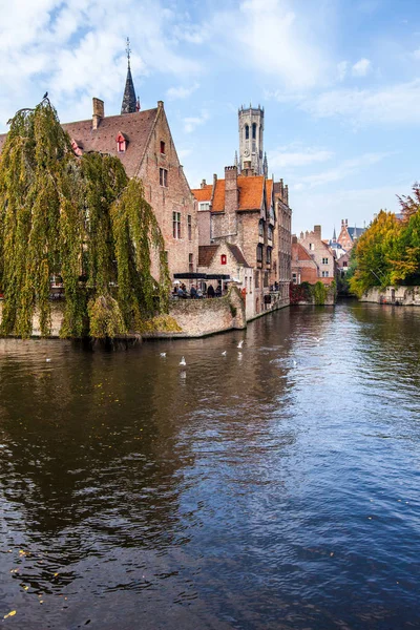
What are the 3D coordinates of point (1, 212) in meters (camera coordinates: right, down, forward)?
(-10.31, -5.07, 25.00)

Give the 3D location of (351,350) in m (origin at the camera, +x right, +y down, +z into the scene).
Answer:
(7.44, 1.85, 26.61)

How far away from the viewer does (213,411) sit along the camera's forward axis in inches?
588

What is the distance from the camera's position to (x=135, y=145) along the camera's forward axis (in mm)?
36156

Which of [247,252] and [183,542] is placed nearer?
[183,542]

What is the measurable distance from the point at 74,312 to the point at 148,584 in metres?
19.4

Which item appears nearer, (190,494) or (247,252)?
(190,494)

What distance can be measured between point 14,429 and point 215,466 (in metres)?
5.80

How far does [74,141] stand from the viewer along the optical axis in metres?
37.8

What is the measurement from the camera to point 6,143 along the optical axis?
24.7 meters

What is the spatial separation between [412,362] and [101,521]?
17.9 meters

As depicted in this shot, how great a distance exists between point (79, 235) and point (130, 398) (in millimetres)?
10978

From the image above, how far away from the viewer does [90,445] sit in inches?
473

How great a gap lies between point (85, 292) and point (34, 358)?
4167 mm

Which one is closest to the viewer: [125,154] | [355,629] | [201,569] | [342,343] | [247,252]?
[355,629]

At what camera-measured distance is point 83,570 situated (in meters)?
7.18

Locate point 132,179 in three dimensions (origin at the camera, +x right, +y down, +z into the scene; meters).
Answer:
(-3.90, -6.88, 25.56)

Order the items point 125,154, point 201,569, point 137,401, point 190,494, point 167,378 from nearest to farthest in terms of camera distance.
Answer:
point 201,569, point 190,494, point 137,401, point 167,378, point 125,154

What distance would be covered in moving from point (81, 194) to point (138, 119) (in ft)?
49.2

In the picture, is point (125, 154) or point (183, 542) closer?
point (183, 542)

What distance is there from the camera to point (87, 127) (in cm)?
3931

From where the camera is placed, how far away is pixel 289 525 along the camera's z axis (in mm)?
8297

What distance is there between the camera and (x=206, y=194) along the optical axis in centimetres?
5097
